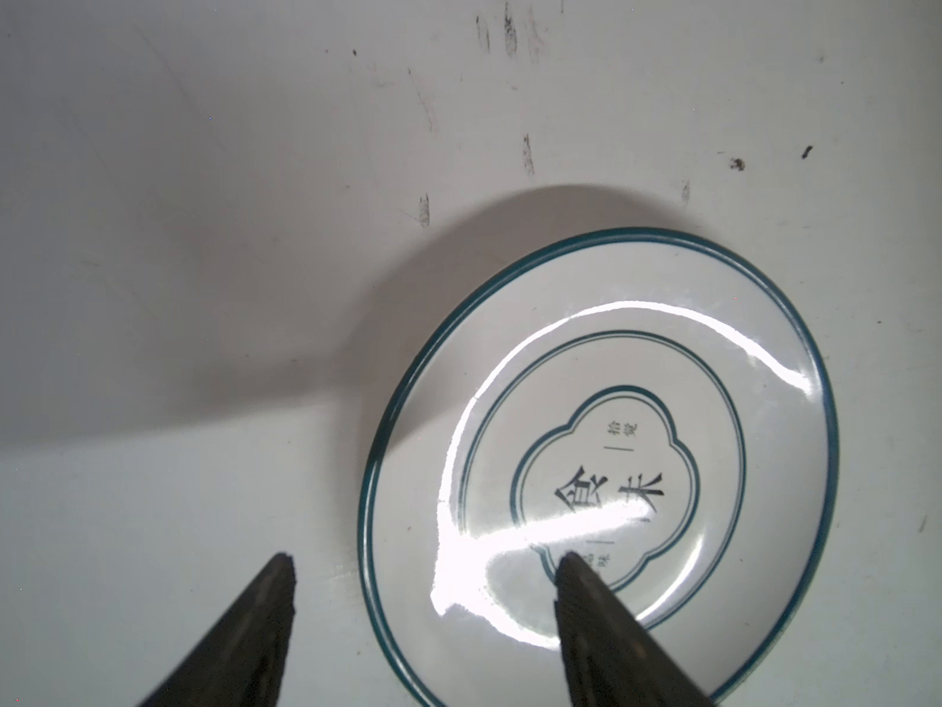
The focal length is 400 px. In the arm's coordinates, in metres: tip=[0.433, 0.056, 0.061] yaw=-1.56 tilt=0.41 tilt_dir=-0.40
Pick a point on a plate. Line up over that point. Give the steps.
Plate: pixel (632, 438)
Spot straight below the gripper: (397, 488)
Gap right in the image ≈ 0.090 m
Gap up in the image ≈ 0.011 m
Image right, in the arm's axes = (cos(yaw), sin(yaw)) = (cos(-1.56), sin(-1.56)) = (0.011, -1.000)
Image up, in the arm's axes = (-sin(yaw), cos(yaw)) = (1.000, 0.011)
Move = gap right × image right + gap up × image up = 0.090 × (0.011, -1.000) + 0.011 × (1.000, 0.011) = (0.012, -0.090) m
Goal = tip + move = (0.433, 0.056) + (0.012, -0.090) = (0.445, -0.034) m
Distance to move = √(0.012² + (-0.090)²) = 0.091 m
Lined up before the move (within 0.02 m)? 0.091 ≥ 0.02, so no
